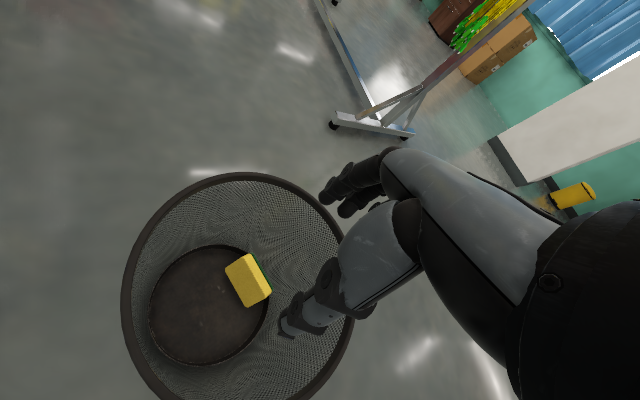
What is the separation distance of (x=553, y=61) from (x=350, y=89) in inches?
163.35

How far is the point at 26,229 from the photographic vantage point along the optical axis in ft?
1.21

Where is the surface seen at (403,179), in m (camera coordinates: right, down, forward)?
(0.035, -0.009, 0.098)

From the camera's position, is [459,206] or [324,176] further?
[324,176]

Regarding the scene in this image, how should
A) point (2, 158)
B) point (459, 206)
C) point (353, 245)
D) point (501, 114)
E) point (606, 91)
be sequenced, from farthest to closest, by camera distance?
point (501, 114)
point (606, 91)
point (2, 158)
point (353, 245)
point (459, 206)

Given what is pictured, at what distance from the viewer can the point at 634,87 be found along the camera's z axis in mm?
1777

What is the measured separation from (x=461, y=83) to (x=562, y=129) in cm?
146.7

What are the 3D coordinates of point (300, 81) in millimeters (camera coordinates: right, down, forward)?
(-83, -502, 989)

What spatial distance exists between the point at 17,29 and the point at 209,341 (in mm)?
747

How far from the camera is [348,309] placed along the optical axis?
0.10 meters

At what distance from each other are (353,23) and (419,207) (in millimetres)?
2086

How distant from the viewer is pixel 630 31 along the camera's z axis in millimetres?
2816

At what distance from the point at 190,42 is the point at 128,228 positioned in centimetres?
62.4

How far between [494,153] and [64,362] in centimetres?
316.0

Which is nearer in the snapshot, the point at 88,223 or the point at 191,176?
the point at 88,223

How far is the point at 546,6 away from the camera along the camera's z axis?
10.739ft

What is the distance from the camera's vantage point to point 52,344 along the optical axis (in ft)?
1.10

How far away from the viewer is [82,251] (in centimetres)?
39.5

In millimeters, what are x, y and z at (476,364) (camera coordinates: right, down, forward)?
(565, 594, 842)

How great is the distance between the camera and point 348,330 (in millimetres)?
287

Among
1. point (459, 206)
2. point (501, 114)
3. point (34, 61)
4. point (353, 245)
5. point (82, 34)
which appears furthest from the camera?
point (501, 114)

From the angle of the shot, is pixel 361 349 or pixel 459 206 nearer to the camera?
pixel 459 206

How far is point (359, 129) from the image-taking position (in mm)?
1094
